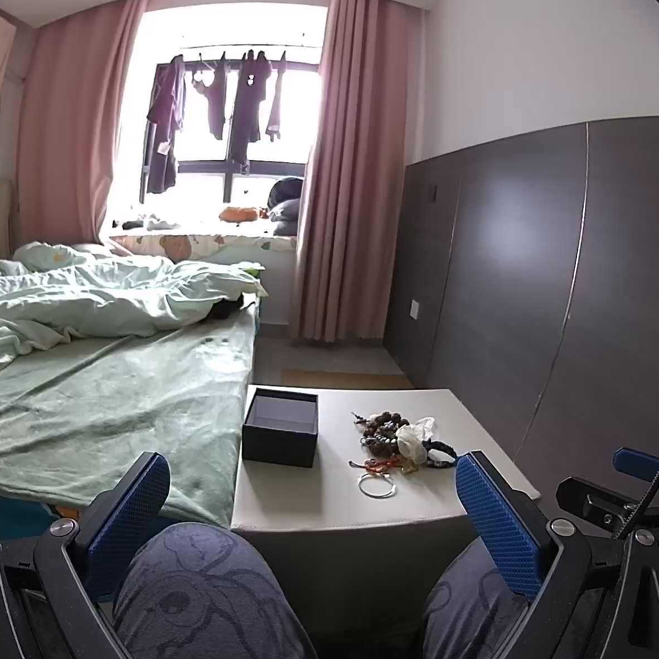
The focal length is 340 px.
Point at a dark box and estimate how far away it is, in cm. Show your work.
Pixel: (281, 419)
Opposite edges: (244, 422), (317, 431)
Apparent size = √((317 − 244)² + (431 − 422)²) = 74 px
Actual size ≈ 10.4 cm
Distance from the camera = focal length × actual size ÷ apparent size = 340 × 10.4 ÷ 74 = 47.8 cm
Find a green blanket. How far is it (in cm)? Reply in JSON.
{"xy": [105, 296], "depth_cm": 87.0}
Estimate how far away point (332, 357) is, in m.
1.975
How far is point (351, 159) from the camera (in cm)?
168.3
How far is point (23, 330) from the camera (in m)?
0.697
